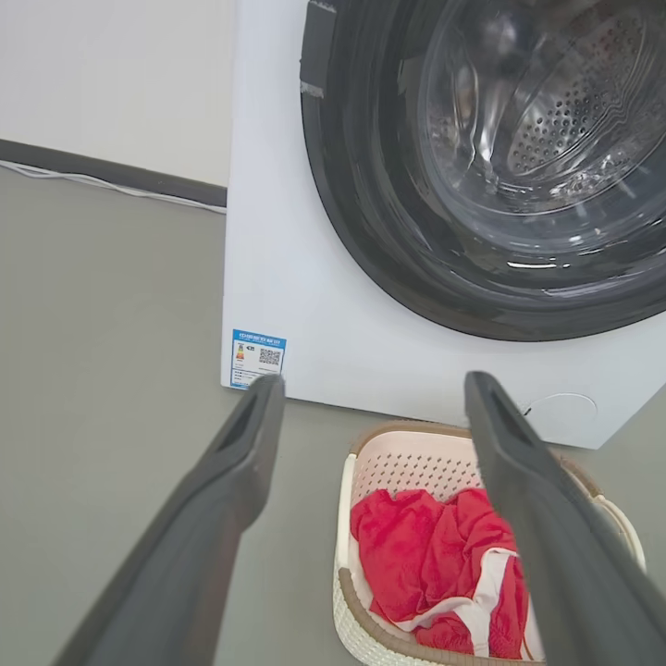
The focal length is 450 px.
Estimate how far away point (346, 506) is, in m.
0.407
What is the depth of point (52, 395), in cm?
58.3
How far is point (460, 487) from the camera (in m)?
0.565
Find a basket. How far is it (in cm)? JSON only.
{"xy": [409, 456], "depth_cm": 53.2}
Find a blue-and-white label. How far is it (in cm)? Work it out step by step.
Pixel: (257, 350)
Edges: (232, 358), (281, 365)
Size in pixels = sqrt((281 - 232)^2 + (365 - 358)^2) = 49 px
True size: about 6.6 cm
Distance from the camera = focal length * true size / size in pixels = 450 * 6.6 / 49 = 60.6 cm
